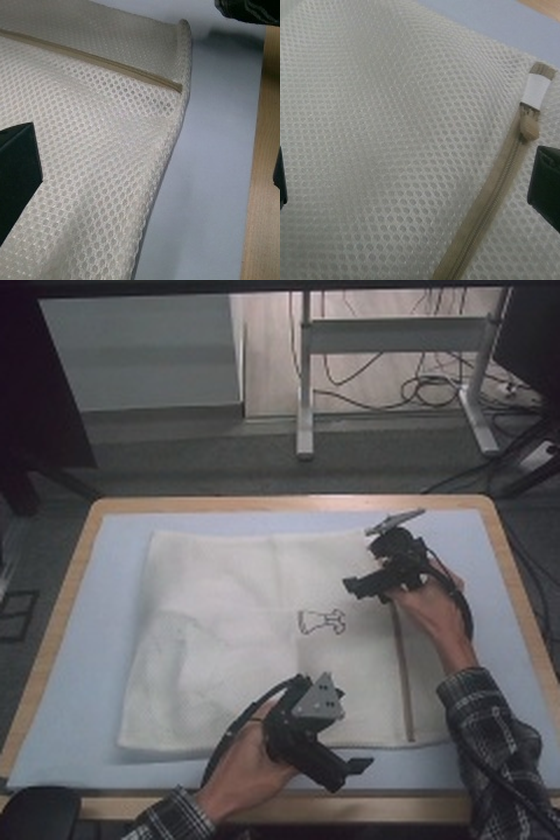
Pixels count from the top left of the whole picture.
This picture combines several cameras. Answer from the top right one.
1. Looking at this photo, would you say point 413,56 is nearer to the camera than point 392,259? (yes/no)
no
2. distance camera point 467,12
19.1 centimeters
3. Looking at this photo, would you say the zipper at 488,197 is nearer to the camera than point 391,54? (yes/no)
yes
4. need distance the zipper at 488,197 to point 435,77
7.3 centimeters
